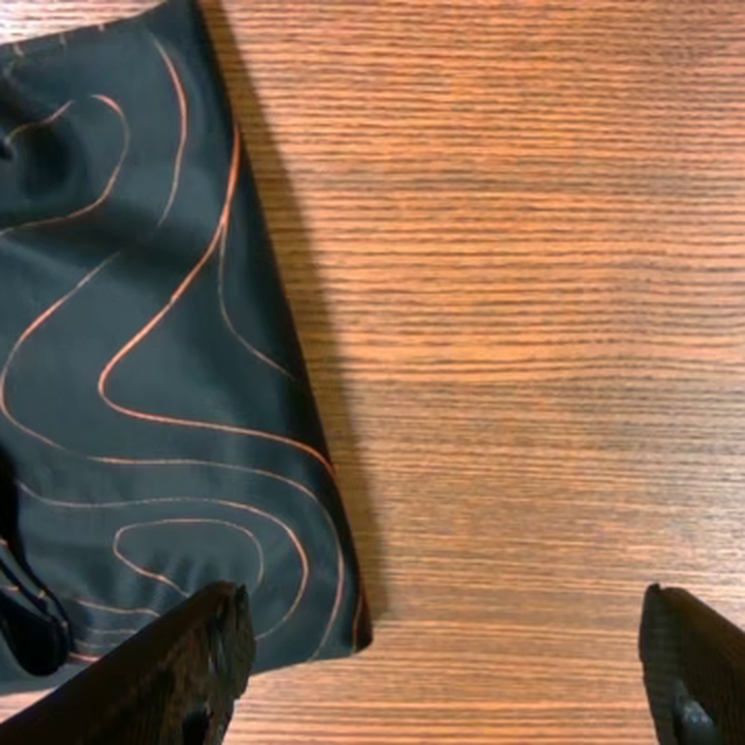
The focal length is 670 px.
The along-axis distance from the fingertips to the fabric seen at (x=58, y=452) works out to 9.8 cm.
To be in line with the fabric seen at (x=58, y=452), the fingertips should slide 11.5 cm to the left.
